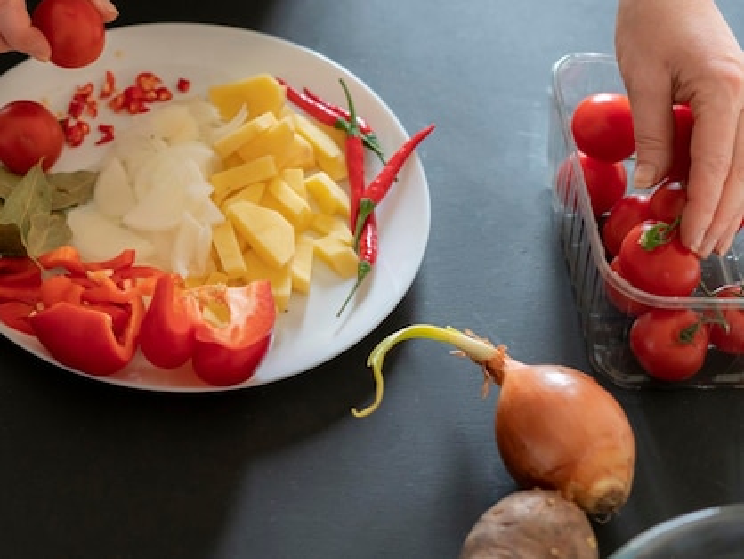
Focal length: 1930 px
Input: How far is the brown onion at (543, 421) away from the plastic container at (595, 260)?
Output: The plastic container at (595, 260) lies at a distance from the brown onion at (543, 421) of about 12.0 cm.
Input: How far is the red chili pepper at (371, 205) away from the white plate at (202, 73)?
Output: The white plate at (202, 73) lies at a distance from the red chili pepper at (371, 205) of about 16.8 cm.
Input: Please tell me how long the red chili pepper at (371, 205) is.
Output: The longest side of the red chili pepper at (371, 205) is approximately 12.4 cm.
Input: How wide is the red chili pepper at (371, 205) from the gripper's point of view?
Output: Width-wise, the red chili pepper at (371, 205) comes in at 1.0 cm.
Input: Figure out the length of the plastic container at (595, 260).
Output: At full length, the plastic container at (595, 260) measures close to 18.9 cm.
